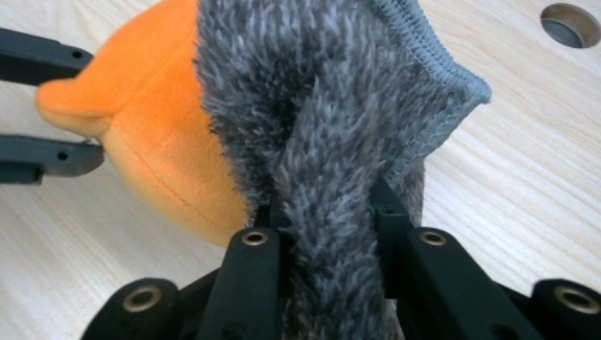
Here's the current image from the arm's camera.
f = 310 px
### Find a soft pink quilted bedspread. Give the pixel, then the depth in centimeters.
The camera can't see the soft pink quilted bedspread from here.

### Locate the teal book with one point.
I can't find the teal book in this picture.

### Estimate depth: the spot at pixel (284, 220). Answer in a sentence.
The camera's distance to the spot at pixel (284, 220) comes out to 7.7 cm.

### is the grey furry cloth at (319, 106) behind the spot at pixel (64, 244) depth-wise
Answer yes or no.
no

